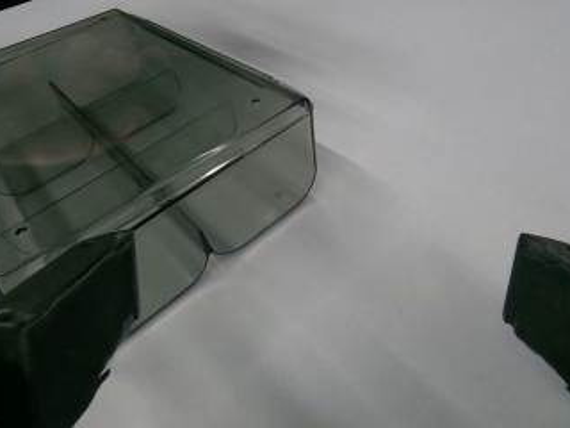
The box at pixel [118, 152] sits 22 cm from the camera.
The segment joining the box at pixel [118, 152] and the spot at [184, 184] has a length of 11 cm.
The spot at [326, 202] has a depth from the camera of 18 cm.
Of the spot at [203, 407] and the spot at [148, 323], the one farther from the camera is the spot at [148, 323].
